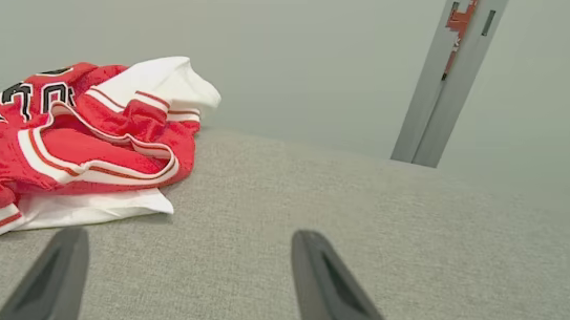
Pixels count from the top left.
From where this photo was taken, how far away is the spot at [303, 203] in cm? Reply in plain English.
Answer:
The z-distance from the camera to the spot at [303, 203] is 40.6 cm.
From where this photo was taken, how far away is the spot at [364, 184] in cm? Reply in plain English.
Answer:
The z-distance from the camera to the spot at [364, 184] is 46.9 cm.
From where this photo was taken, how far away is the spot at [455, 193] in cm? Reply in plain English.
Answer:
The z-distance from the camera to the spot at [455, 193] is 49.6 cm.
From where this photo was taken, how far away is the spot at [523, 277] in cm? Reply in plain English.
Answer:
The z-distance from the camera to the spot at [523, 277] is 37.8 cm.
